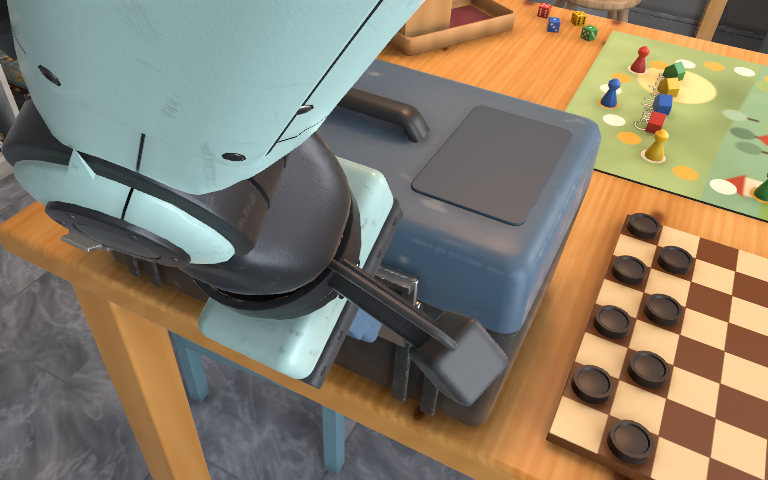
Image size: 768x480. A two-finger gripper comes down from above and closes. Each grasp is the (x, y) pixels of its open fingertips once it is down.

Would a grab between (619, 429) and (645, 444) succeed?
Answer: No

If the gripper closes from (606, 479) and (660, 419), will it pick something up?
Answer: Yes

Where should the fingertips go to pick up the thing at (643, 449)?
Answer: [[595, 423], [664, 466]]

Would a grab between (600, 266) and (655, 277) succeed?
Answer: Yes

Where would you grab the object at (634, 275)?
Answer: [[601, 261], [656, 283]]

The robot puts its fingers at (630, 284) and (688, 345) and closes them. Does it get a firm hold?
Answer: No

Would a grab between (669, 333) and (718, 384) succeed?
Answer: No

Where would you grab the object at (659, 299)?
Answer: [[633, 298], [691, 325]]

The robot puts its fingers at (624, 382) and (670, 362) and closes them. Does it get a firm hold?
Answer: Yes

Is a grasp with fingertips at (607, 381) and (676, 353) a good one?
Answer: No

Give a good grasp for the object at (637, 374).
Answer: [[615, 355], [678, 388]]

